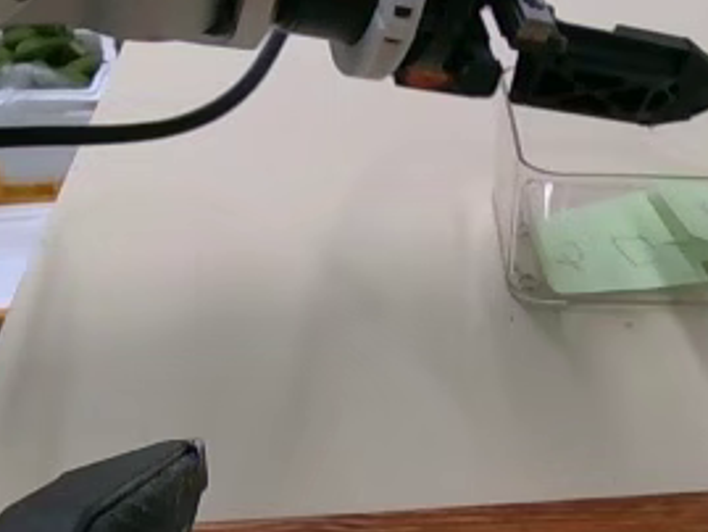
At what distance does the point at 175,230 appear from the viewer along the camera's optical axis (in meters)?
0.420

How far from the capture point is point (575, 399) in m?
0.337

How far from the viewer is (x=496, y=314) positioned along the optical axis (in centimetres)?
37.5

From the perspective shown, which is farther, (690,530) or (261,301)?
(261,301)

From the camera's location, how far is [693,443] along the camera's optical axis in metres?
0.318

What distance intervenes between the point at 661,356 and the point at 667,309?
0.031 metres

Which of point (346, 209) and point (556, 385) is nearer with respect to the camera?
point (556, 385)

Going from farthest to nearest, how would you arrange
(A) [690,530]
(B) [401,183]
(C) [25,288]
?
(B) [401,183] → (C) [25,288] → (A) [690,530]

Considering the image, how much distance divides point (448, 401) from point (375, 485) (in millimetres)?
47

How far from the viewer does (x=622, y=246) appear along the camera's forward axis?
15.69 inches

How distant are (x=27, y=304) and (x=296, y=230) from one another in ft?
0.347

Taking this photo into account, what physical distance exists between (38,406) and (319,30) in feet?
0.480

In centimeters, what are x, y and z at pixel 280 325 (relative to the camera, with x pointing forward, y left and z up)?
(36.7, 2.5, -2.1)

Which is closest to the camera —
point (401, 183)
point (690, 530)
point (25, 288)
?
point (690, 530)

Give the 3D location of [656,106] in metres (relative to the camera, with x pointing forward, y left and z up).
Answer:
(0.329, -0.096, 0.050)

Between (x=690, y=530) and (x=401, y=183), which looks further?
(x=401, y=183)

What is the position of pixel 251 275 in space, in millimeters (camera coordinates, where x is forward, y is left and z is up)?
(395, 38, -4)

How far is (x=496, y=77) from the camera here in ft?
1.050

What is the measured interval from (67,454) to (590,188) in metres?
0.208

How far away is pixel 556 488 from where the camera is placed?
0.987ft

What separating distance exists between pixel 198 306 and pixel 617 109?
16.0 cm

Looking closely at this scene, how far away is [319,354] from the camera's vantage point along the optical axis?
1.162 feet

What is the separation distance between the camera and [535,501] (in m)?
0.285
